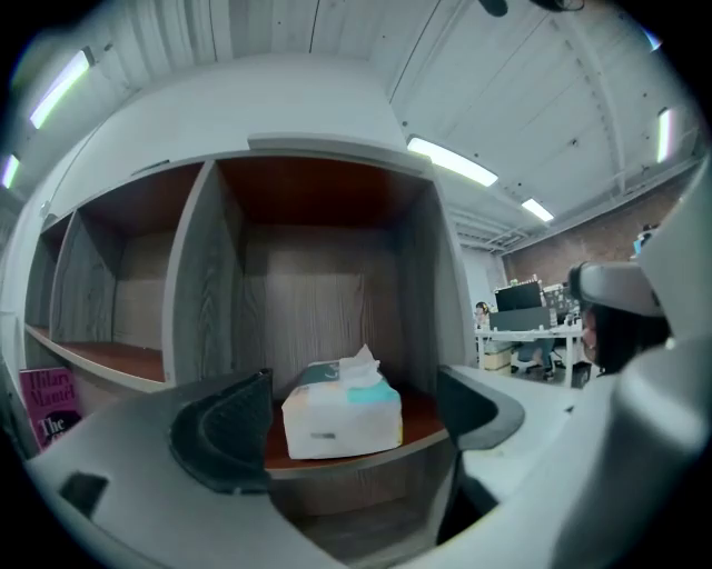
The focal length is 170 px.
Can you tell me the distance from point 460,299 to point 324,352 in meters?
0.19

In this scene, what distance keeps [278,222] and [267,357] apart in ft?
0.69

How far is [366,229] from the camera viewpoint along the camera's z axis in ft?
0.98

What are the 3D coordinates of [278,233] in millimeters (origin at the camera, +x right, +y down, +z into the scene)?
(-130, -83, 256)

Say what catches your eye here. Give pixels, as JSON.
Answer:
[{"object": "pack", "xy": [342, 409]}]

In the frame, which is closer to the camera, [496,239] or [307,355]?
[307,355]

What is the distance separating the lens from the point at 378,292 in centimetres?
27.6

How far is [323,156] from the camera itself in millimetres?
146

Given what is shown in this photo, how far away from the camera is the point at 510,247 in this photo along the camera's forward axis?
3436mm

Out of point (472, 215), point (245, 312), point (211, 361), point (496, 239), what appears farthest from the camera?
point (496, 239)

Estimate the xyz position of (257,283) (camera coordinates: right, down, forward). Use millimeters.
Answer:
(-150, 0, 231)

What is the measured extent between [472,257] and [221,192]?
4.55 m

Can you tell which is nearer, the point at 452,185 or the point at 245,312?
the point at 245,312

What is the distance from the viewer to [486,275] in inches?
140.55

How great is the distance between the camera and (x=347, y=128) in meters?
0.35

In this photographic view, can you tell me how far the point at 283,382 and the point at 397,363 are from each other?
7.03 inches

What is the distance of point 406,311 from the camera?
254 mm

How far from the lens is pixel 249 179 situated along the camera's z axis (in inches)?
6.10
